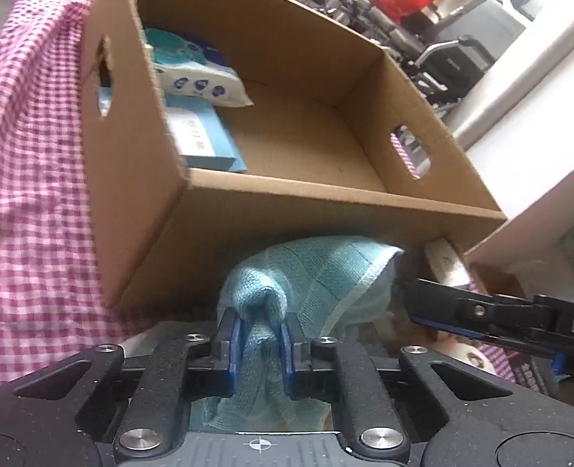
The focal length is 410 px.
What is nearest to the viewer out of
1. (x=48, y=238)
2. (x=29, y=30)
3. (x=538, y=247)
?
(x=48, y=238)

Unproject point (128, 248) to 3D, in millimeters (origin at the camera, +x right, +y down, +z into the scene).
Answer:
(-71, 7, 175)

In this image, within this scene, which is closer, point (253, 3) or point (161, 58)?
point (161, 58)

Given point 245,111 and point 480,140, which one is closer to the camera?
point 245,111

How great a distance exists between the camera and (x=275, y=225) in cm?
18.7

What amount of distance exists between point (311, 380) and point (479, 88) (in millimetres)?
1315

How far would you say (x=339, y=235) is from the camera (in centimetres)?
22.2

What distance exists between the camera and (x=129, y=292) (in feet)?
0.62

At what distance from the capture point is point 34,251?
0.635 ft

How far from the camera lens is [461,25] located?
1.46 metres

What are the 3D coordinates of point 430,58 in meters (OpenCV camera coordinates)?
(0.464, -0.550, 1.158)

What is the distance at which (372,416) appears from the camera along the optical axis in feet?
0.22

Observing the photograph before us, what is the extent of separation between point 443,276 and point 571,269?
4.413ft

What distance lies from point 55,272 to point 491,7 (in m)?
1.83

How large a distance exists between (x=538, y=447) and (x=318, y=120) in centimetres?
46.5

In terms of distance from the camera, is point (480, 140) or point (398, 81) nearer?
point (398, 81)

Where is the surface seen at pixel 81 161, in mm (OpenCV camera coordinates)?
(-138, -49, 247)

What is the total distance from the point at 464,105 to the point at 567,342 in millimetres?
1237

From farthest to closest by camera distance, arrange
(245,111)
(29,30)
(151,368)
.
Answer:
(245,111), (29,30), (151,368)

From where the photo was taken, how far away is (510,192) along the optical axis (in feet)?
3.30

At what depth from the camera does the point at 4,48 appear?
0.24 metres

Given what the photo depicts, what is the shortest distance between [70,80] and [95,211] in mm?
141

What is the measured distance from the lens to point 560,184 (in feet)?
2.94
